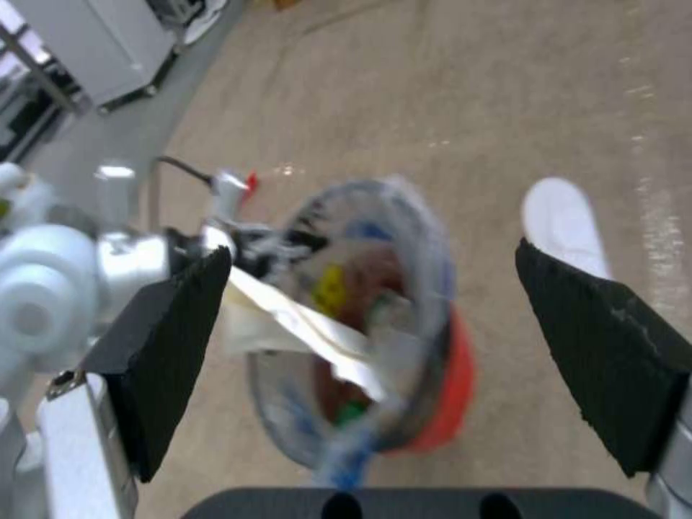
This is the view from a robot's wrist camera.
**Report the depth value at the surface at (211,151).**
1.402 meters

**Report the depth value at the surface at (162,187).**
1.445 meters

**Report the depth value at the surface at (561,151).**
0.732 meters

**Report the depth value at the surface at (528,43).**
0.913 meters

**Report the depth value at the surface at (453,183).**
0.815 meters

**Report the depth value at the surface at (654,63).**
0.729 meters

